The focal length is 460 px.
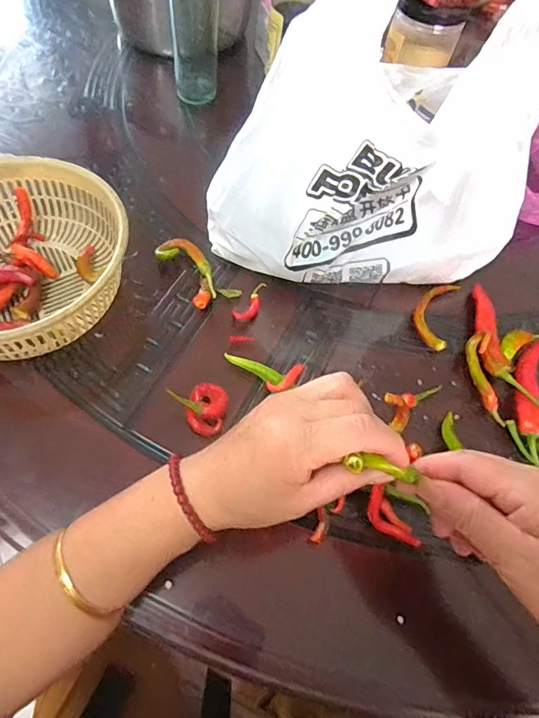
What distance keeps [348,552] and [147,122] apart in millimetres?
691

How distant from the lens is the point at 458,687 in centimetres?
40.1

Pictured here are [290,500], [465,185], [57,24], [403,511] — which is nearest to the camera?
[290,500]

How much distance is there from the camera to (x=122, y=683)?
17.97 inches

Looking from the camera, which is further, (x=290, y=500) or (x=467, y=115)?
(x=467, y=115)

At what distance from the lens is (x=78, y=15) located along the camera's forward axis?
2.133ft

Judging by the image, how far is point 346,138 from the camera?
33.2 centimetres

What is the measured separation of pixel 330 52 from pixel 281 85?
52mm

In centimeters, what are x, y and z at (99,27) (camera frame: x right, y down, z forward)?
(-26.2, -51.1, 65.0)

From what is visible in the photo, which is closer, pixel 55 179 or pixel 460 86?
pixel 460 86

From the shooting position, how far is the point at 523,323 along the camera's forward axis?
47.3 cm

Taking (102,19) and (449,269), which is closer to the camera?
(449,269)

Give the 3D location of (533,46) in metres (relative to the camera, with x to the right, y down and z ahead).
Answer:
(0.193, -0.230, 0.333)

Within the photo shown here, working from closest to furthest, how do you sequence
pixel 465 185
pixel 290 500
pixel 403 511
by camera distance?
pixel 290 500 < pixel 403 511 < pixel 465 185

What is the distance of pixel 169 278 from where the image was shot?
449 millimetres

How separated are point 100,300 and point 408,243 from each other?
0.281m

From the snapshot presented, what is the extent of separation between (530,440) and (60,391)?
1.277 feet

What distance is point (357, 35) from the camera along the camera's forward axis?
0.292 m

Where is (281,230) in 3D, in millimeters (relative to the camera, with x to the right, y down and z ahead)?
(9, -110, 382)

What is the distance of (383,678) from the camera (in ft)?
1.403

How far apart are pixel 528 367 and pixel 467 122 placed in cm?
21.9

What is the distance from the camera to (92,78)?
0.593 m

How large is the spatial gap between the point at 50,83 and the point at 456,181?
21.11 inches
